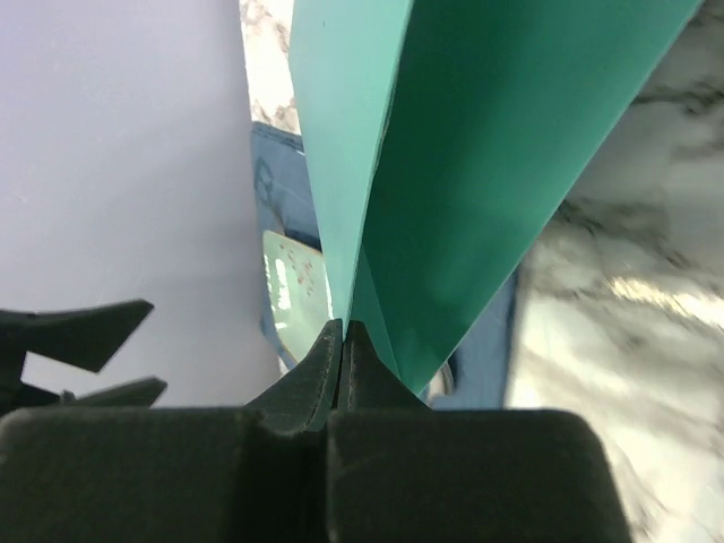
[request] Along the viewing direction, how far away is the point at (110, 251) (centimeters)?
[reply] 52.5 cm.
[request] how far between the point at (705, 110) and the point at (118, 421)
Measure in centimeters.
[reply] 17.3 cm.
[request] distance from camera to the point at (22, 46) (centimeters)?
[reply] 43.5 cm.
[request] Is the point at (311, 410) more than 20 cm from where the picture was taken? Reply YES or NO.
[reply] NO.
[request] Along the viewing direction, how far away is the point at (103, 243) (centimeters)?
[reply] 51.8 cm.
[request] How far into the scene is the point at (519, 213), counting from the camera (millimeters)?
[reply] 166 mm.
